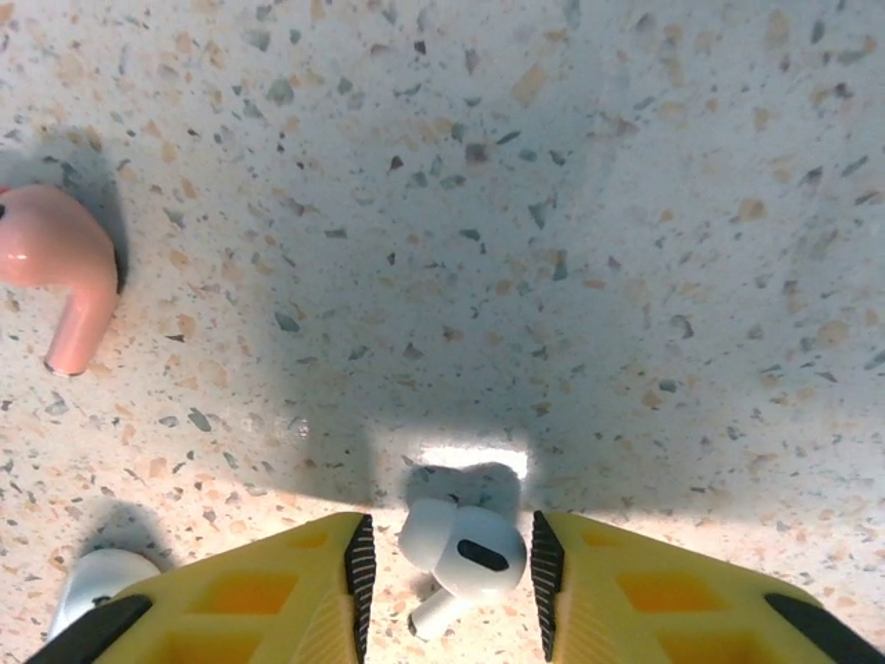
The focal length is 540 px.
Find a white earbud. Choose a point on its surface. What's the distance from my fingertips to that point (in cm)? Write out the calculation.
Where the fingertips would meet: pixel (452, 538), depth ≈ 9.3 cm
White earbud: pixel (468, 547), depth ≈ 9.1 cm
Ahead = object depth − fingertip depth = 9.1 − 9.3 = -0.2 cm
Right of the fingertips ≈ 0.3 cm
Down from the fingertips ≈ 0.1 cm
Distance = √(ahead² + right² + down²) = √((-0.2)² + 0.3² + 0.1²) = 0.4 cm
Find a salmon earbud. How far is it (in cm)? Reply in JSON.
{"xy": [53, 242], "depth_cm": 7.5}
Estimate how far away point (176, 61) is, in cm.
7.6
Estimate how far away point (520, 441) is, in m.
0.095
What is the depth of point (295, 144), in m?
0.079
